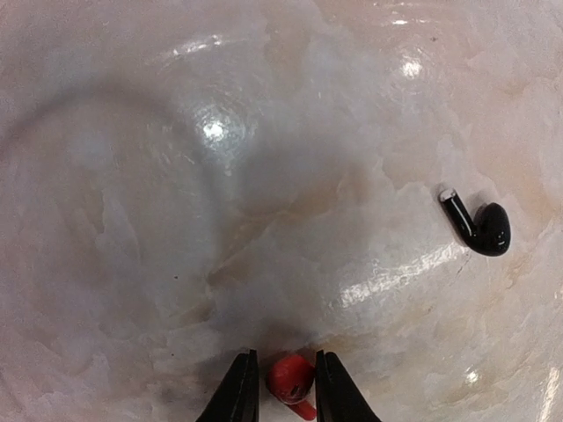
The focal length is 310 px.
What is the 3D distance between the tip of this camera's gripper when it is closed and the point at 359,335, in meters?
0.027

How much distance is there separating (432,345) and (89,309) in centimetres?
12.7

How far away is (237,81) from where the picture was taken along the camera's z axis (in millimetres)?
85

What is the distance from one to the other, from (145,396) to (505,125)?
17.1cm

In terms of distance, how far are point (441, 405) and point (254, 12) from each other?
0.172 m

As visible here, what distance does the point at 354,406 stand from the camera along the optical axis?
6.2 cm

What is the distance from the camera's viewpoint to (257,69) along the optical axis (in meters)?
0.085

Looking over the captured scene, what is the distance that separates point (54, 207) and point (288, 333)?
90 mm

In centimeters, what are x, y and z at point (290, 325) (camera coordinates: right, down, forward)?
(0.3, 3.7, 9.7)

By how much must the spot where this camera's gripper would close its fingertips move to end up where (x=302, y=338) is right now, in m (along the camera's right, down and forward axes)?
(0.005, -0.008, 0.003)

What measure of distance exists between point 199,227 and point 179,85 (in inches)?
1.69

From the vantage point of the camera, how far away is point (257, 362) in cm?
9.6

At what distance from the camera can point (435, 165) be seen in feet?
0.306

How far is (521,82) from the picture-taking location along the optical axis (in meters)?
0.092

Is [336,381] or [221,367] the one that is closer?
[336,381]

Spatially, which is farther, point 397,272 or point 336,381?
point 397,272

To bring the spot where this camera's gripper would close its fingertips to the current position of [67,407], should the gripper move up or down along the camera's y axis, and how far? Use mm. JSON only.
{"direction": "down", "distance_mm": 37}

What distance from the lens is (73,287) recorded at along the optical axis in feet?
0.292

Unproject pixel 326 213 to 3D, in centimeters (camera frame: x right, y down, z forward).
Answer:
(1.3, 0.0, 9.2)

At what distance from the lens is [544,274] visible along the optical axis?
0.105 meters

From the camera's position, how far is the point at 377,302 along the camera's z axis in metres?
0.098

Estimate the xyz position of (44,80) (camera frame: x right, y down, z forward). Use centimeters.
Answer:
(-8.3, -4.6, 7.9)

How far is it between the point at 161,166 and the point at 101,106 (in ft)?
0.095

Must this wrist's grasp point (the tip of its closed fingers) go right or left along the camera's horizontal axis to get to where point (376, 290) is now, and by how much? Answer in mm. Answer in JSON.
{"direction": "right", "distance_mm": 30}

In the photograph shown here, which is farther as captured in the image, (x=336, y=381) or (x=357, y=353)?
(x=357, y=353)
